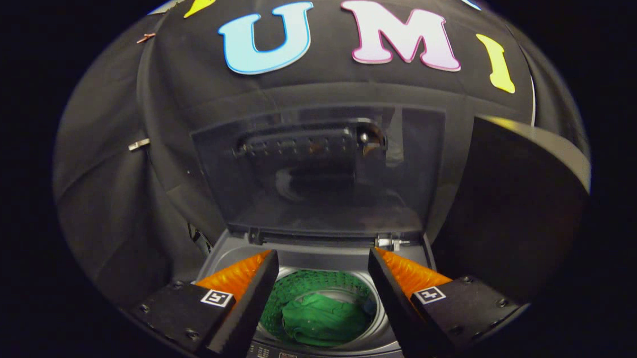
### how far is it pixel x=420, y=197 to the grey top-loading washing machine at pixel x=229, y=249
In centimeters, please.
about 31.4 cm

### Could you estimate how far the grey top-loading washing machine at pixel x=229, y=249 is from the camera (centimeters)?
about 26.4 cm

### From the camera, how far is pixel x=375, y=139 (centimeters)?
about 20.1 cm

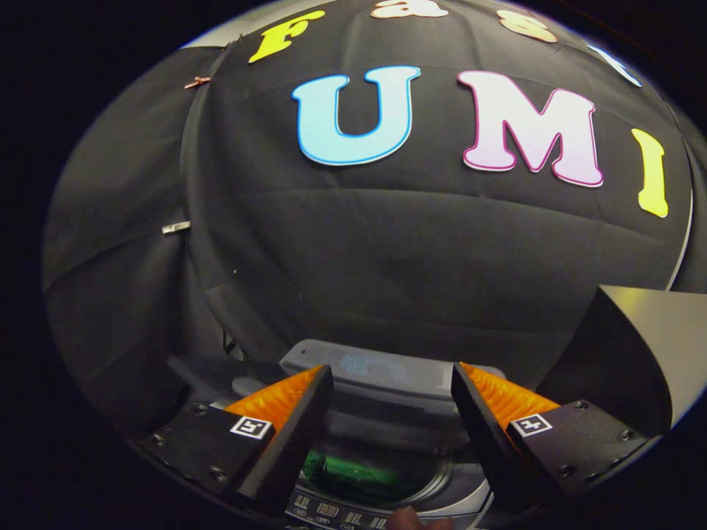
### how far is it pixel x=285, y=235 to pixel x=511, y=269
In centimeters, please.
about 58.7 cm

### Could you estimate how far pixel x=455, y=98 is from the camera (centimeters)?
about 36.7 cm

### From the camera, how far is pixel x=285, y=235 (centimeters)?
about 64.5 cm

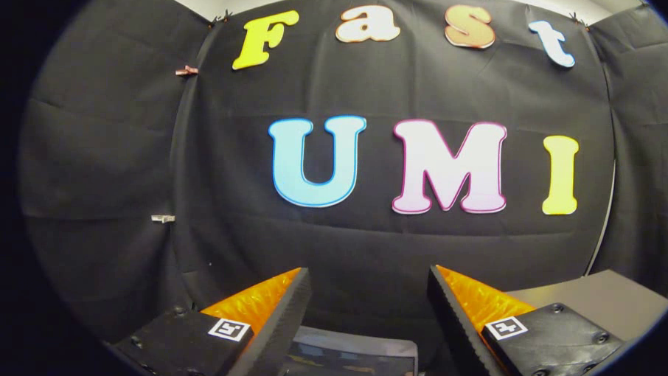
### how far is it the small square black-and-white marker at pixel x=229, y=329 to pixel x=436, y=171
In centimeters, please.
about 68.9 cm

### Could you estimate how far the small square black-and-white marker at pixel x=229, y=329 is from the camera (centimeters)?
about 7.3 cm

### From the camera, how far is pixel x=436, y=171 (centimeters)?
about 66.0 cm

